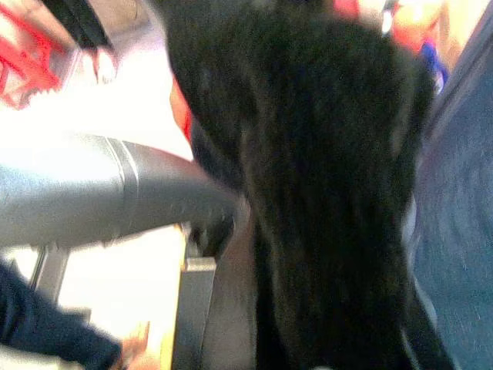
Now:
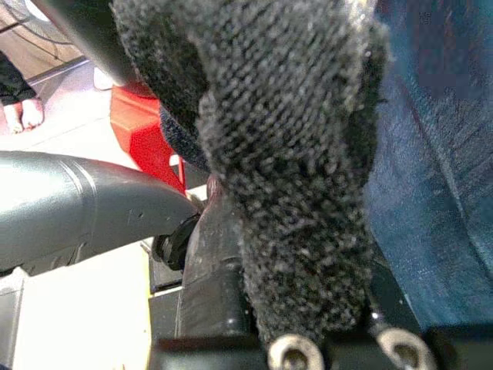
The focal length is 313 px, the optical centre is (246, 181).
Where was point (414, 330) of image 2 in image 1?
on the gripper
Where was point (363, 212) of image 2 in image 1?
on the gripper
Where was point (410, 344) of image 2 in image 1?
moved
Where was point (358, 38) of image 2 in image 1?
moved
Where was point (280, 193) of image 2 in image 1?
moved
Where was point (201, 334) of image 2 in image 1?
on the gripper
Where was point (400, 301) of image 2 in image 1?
on the gripper
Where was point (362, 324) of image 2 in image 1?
on the gripper
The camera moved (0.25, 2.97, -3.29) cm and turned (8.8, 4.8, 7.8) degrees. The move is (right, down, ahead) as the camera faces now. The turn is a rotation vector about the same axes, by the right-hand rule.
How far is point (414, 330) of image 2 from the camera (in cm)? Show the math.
Match in image 1: it moves with the camera, so can't triangulate
Depth: about 6.9 cm
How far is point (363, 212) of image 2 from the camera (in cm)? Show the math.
Match in image 1: it moves with the camera, so can't triangulate
Depth: about 6.6 cm
